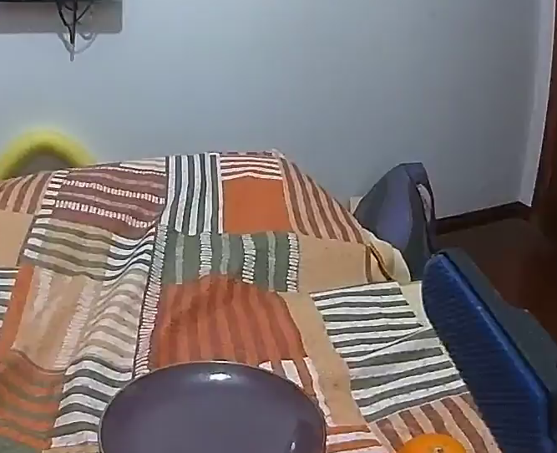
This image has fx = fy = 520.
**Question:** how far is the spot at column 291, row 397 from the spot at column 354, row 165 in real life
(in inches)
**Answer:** 58.9

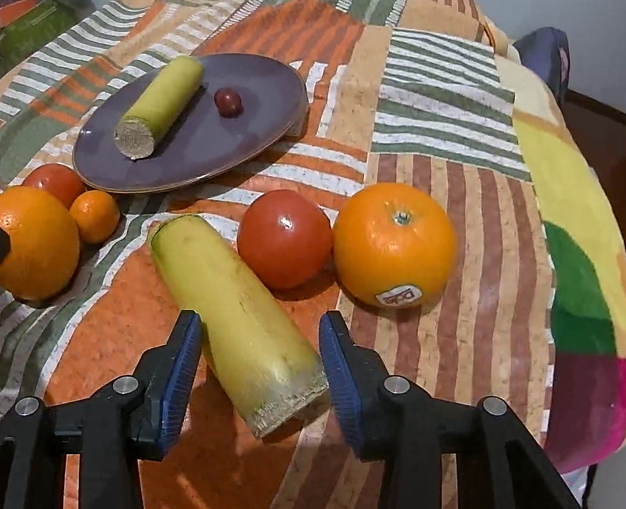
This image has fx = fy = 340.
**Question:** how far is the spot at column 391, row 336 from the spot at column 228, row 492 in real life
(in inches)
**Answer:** 3.9

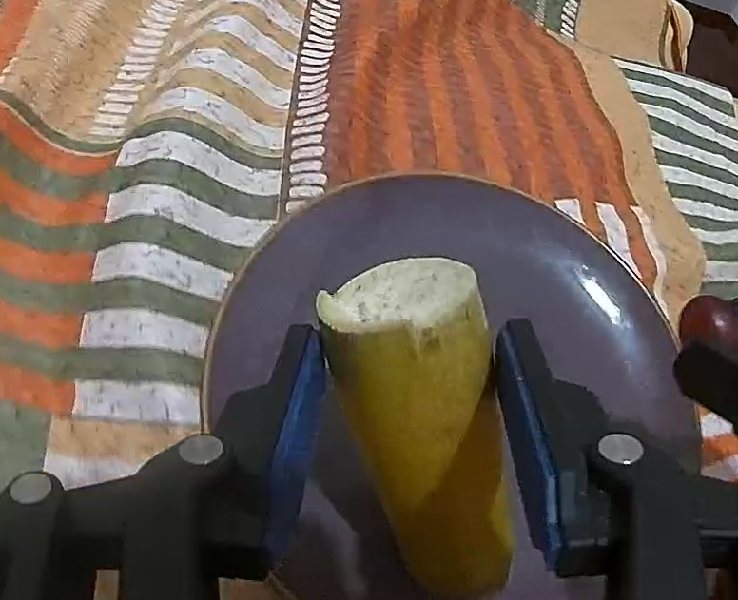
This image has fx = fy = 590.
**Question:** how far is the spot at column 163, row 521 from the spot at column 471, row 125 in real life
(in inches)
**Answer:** 9.9

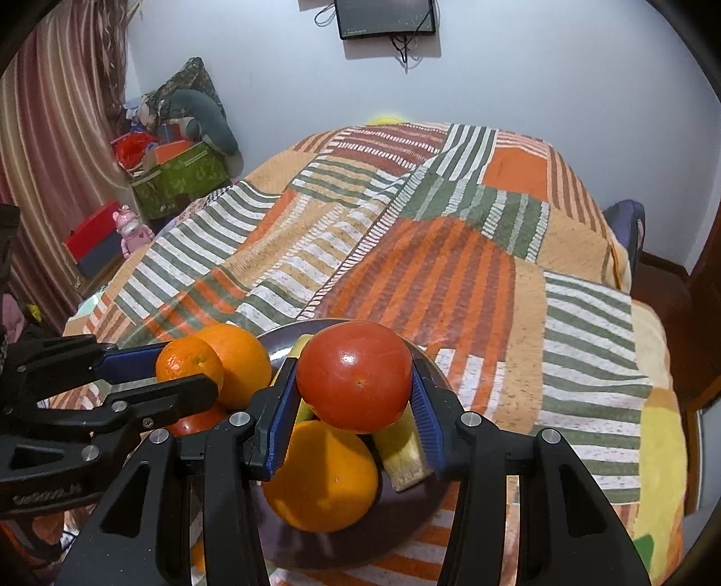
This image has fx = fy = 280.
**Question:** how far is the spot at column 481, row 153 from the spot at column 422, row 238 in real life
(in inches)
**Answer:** 11.6

